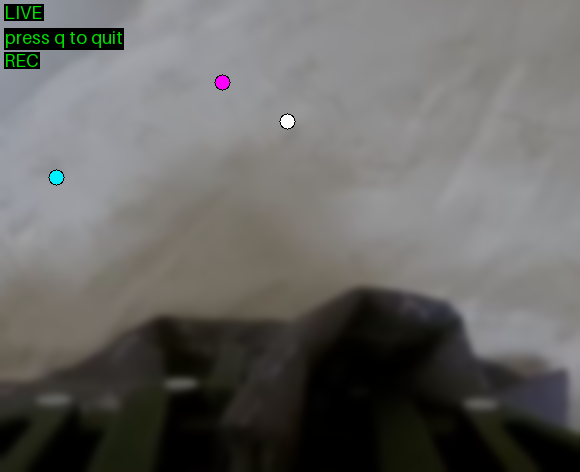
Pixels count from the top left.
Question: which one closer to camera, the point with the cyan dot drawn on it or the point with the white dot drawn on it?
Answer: The point with the white dot drawn on it

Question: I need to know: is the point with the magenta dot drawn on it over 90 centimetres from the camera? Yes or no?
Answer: No

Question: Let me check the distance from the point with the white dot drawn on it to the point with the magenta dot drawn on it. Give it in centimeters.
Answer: 13.0 centimetres

